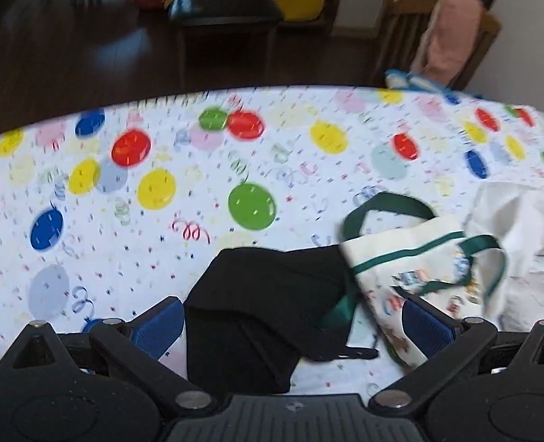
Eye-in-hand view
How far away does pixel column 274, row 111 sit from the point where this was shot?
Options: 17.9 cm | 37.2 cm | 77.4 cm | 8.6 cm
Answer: 37.2 cm
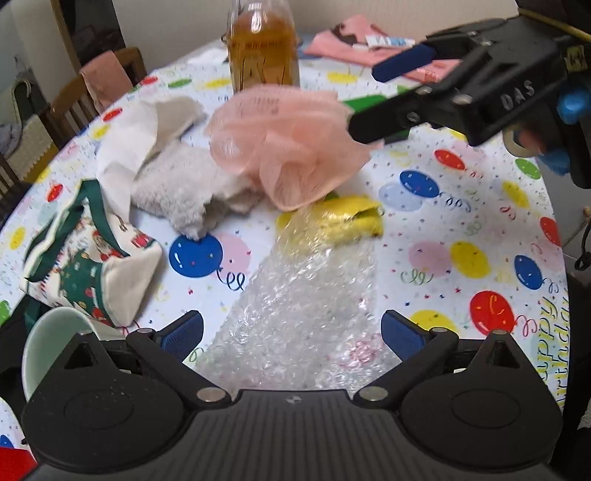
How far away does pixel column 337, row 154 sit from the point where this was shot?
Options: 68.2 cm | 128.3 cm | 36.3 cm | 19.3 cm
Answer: 19.3 cm
